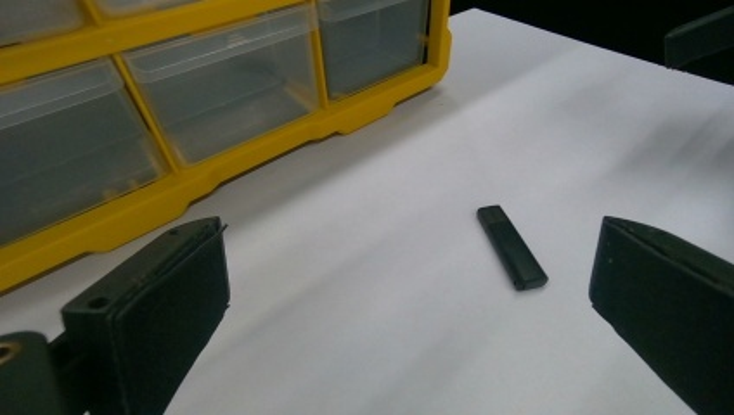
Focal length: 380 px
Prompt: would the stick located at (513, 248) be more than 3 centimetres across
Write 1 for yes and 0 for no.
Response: 0

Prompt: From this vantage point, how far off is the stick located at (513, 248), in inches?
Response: I'd estimate 8.6 inches.

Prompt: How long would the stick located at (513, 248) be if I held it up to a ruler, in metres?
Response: Around 0.061 metres long.

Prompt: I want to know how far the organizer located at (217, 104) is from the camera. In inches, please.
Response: It's 9.6 inches away.

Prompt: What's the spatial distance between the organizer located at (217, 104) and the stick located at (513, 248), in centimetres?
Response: They're about 20.6 centimetres apart.

